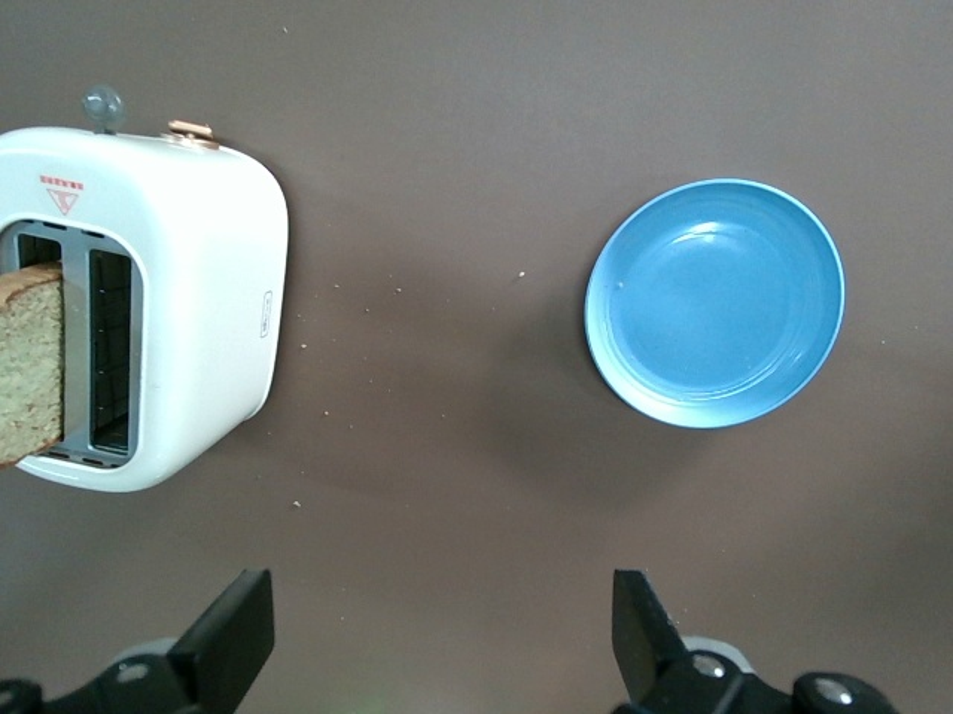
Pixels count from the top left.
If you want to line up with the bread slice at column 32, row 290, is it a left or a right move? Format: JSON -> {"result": "left"}
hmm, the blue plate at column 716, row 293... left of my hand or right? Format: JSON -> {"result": "right"}
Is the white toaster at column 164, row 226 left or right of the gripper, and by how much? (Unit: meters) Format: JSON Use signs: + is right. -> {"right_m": -0.168}
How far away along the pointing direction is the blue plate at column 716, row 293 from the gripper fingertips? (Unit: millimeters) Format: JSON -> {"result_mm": 310}
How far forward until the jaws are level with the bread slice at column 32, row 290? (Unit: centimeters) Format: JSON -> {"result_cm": 15.9}
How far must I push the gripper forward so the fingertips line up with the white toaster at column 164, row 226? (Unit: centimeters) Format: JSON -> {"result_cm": 16.8}
